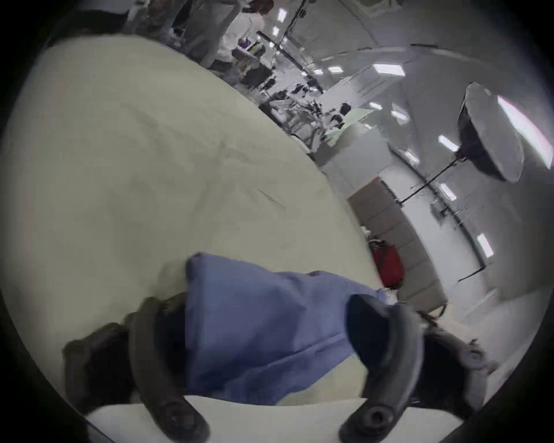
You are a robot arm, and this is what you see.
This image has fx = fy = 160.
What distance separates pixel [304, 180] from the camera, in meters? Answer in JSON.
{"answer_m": 0.539}
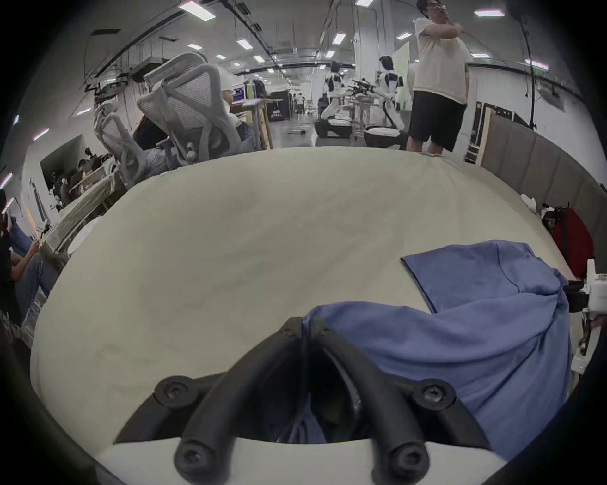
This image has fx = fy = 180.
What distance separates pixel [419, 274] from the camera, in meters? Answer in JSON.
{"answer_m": 0.198}
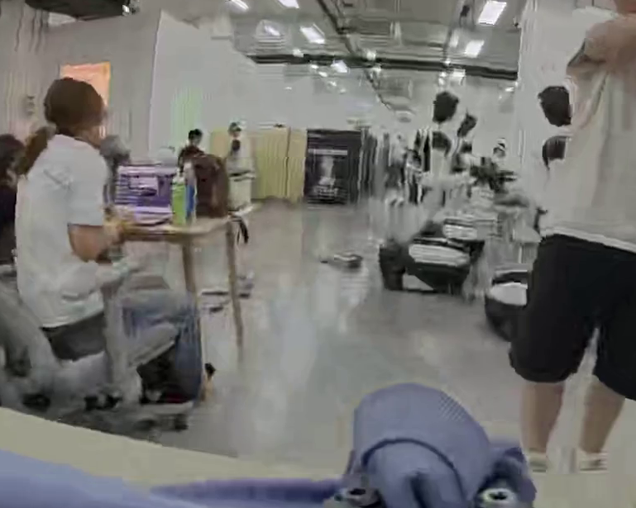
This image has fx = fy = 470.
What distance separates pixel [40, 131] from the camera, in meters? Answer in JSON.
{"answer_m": 1.328}
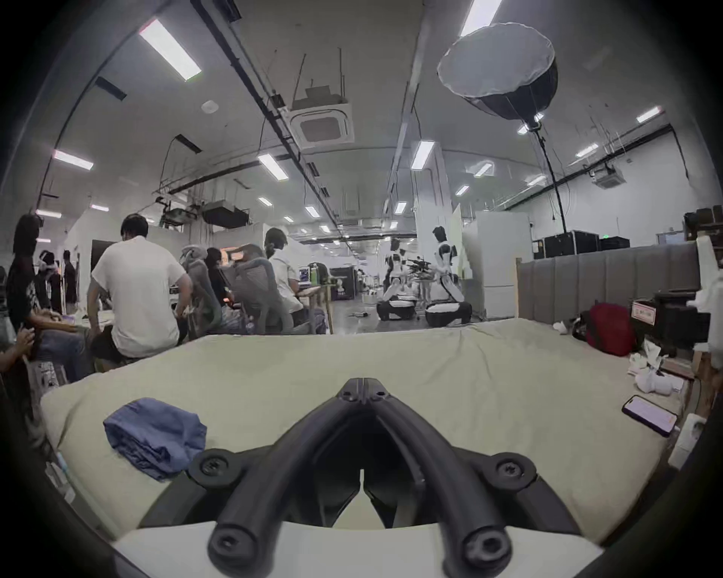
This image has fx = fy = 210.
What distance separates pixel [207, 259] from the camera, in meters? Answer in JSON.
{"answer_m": 1.488}
